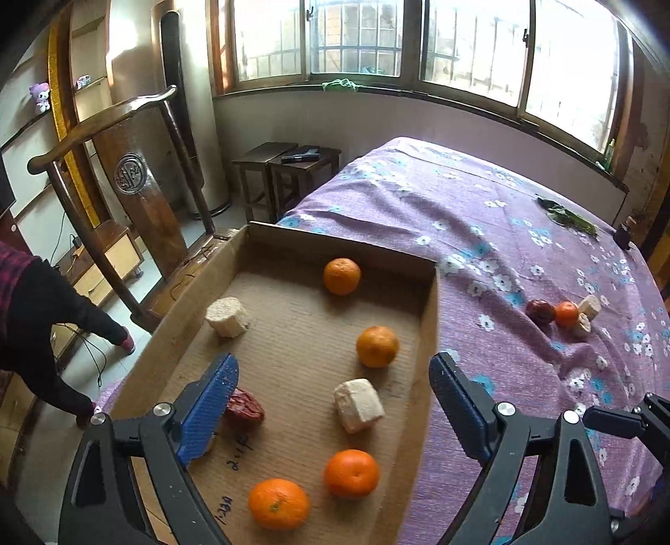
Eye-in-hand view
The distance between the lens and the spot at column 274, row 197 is 1.442 m.
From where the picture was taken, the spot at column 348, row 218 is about 0.342 m away.
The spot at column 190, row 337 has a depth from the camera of 0.207 m.
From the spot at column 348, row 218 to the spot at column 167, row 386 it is 0.293 m.
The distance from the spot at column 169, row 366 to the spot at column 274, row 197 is 1.402 m.
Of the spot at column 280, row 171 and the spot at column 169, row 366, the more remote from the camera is the spot at column 280, row 171.
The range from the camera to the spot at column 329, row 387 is 0.187 m.
